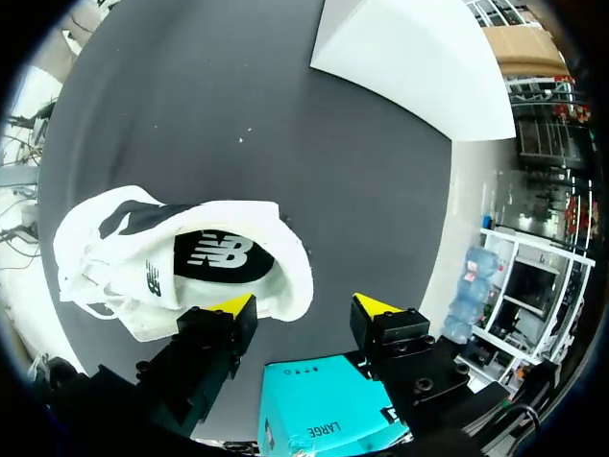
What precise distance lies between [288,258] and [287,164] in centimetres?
13.3

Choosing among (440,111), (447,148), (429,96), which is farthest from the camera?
(447,148)

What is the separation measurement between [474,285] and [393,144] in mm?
2368

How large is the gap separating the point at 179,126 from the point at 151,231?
0.13 meters

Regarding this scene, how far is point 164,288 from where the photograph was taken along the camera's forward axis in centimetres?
10.7

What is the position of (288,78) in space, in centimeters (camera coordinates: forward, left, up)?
(18.8, 1.9, 17.4)

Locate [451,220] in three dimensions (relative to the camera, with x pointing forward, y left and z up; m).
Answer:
(1.519, -1.358, 0.067)

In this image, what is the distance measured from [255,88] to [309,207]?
0.15 meters

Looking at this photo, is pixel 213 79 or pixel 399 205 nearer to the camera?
pixel 213 79

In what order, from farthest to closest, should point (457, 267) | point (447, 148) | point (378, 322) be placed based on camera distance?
point (457, 267) > point (447, 148) > point (378, 322)

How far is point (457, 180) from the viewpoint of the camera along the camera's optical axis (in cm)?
146.9

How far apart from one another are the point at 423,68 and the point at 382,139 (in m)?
0.12

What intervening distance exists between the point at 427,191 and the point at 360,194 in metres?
0.14

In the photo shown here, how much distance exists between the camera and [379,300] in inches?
11.60

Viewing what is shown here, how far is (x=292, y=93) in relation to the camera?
0.637 ft

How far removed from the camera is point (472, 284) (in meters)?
1.65

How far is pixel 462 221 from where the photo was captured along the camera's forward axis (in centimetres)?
160.2

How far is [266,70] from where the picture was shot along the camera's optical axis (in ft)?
0.58

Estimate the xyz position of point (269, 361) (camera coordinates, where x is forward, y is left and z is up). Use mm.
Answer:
(251, 52, -197)

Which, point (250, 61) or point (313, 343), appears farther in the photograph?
point (313, 343)

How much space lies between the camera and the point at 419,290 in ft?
1.08

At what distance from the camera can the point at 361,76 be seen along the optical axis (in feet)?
0.63

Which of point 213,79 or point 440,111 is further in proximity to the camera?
point 440,111
